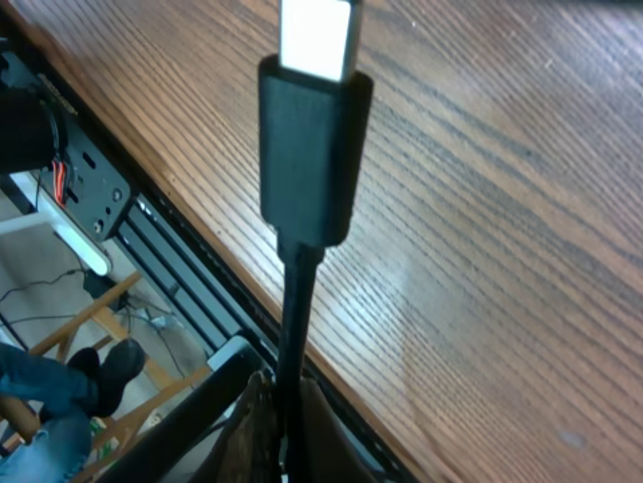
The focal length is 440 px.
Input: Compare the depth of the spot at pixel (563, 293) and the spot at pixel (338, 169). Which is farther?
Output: the spot at pixel (563, 293)
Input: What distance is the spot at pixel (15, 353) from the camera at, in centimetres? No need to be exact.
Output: 105 cm
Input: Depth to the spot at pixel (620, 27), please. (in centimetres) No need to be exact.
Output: 20 cm
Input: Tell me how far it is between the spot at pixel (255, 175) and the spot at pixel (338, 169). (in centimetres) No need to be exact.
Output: 24 cm
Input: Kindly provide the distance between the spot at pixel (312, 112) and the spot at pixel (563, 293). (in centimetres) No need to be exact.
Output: 23 cm
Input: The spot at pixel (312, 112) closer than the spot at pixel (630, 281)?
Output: yes
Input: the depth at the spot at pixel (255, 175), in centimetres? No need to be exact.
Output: 30 cm
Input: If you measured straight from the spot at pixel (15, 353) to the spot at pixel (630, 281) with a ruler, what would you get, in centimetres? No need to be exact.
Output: 127 cm
